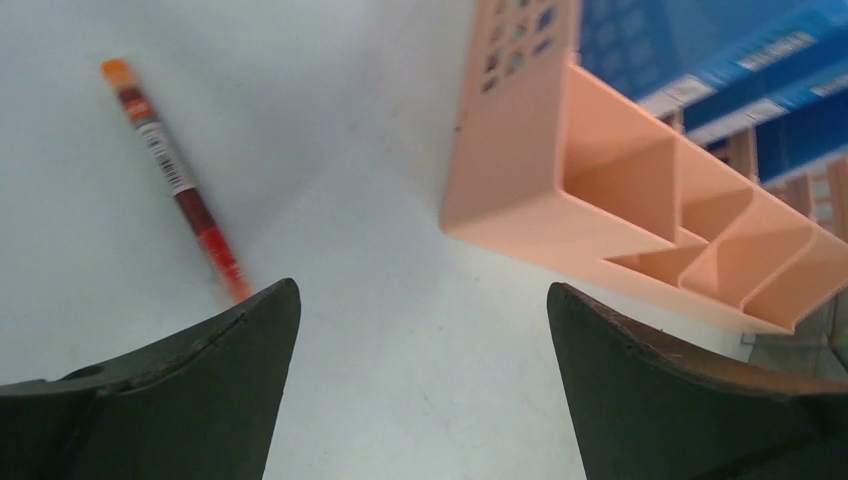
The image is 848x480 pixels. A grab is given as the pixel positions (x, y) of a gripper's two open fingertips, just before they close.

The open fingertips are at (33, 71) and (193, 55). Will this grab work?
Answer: No

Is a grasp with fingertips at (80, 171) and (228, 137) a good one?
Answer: Yes

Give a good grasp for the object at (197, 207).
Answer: [[136, 196], [213, 168]]

